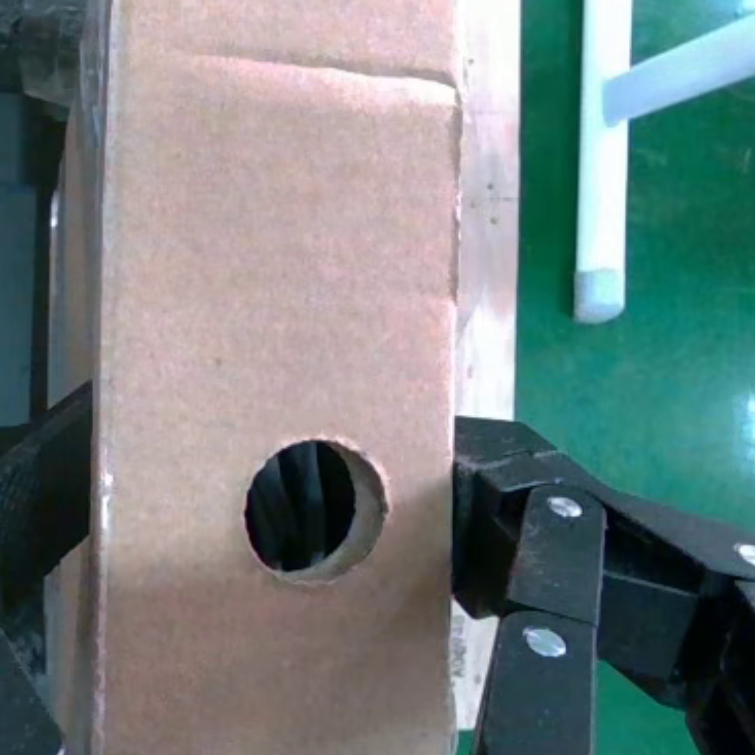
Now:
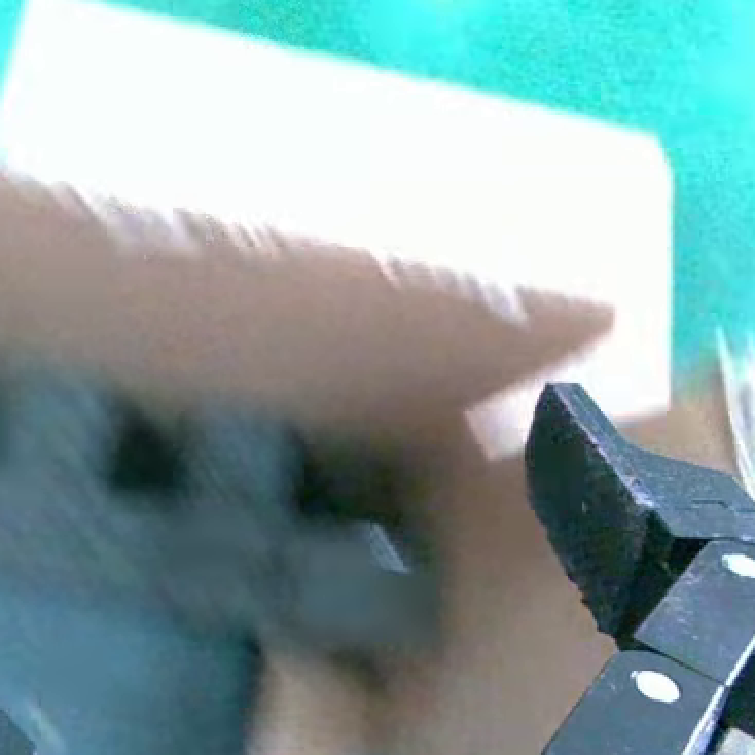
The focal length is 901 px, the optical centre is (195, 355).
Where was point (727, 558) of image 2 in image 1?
on the gripper
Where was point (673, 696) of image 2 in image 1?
on the gripper
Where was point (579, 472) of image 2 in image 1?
on the gripper
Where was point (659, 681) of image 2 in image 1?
on the gripper
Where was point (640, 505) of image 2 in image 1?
on the gripper
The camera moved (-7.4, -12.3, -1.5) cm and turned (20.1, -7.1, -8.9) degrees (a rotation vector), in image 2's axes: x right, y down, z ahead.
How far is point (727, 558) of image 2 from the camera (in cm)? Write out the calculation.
Same point in image 1: it moves with the camera, so can't triangulate
Estimated depth ≈ 10.1 cm
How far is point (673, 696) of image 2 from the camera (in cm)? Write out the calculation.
Same point in image 1: it moves with the camera, so can't triangulate
Estimated depth ≈ 8.0 cm
